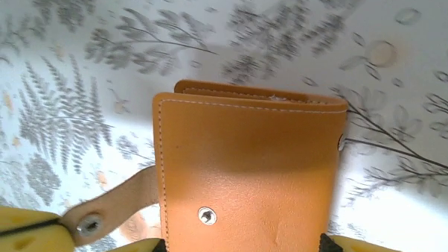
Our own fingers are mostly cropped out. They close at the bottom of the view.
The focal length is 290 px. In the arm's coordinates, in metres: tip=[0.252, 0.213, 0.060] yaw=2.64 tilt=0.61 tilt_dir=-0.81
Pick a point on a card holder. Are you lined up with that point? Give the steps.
Card holder: at (247, 156)
Where the gripper would land if it went straight down: (284, 210)
Error right in the image ~ -0.013 m
Error up in the image ~ 0.022 m
Image right, in the arm's axes = (cos(yaw), sin(yaw)) = (cos(2.64), sin(2.64)) = (-0.877, 0.481)
Image up, in the arm's axes = (-sin(yaw), cos(yaw)) = (-0.481, -0.877)
Move = error right * image right + error up * image up = -0.013 * (-0.877, 0.481) + 0.022 * (-0.481, -0.877) = (0.001, -0.026) m
Goal = tip + move = (0.252, 0.213) + (0.001, -0.026) = (0.253, 0.187) m
Length of the move = sqrt(0.001**2 + (-0.026)**2) = 0.026 m
Lined up (within 0.02 m)? 0.026 >= 0.02, so no
